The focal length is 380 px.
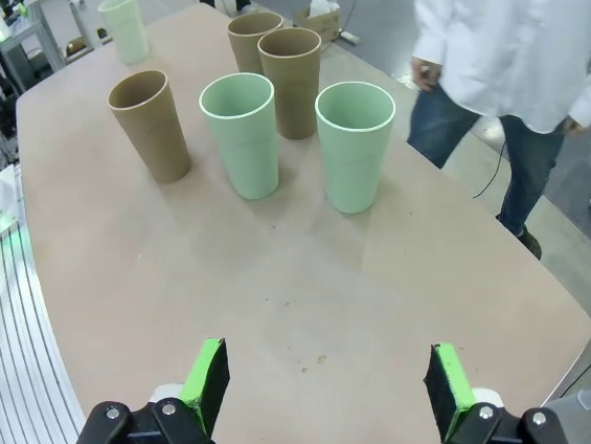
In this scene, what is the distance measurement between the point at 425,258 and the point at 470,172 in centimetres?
138.3

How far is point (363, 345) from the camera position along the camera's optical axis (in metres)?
0.407

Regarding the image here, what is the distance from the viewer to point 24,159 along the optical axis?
64.6cm

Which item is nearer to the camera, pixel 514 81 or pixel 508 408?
pixel 508 408

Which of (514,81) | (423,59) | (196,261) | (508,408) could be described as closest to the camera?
(508,408)

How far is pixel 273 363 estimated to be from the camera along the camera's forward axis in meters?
0.402

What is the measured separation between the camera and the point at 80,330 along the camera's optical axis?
437mm

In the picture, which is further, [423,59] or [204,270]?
[423,59]

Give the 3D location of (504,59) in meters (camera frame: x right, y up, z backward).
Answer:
(0.394, 0.313, -0.589)

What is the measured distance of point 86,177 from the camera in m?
0.591

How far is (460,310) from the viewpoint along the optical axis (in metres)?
0.418

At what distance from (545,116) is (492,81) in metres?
0.150

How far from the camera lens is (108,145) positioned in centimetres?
63.2

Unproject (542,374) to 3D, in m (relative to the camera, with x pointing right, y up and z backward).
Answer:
(0.299, -0.183, -0.359)

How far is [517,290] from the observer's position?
1.391 ft

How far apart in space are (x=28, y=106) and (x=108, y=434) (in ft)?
3.301

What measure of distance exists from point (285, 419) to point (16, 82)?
2.525 m

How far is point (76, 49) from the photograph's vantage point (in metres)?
2.798

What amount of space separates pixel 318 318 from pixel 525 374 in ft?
0.869

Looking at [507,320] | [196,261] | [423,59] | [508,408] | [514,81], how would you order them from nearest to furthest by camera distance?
[508,408], [507,320], [196,261], [514,81], [423,59]

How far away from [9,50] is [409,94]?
251.5cm

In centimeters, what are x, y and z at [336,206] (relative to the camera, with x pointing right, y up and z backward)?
(5.5, 2.1, -50.7)

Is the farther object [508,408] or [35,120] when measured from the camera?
[35,120]
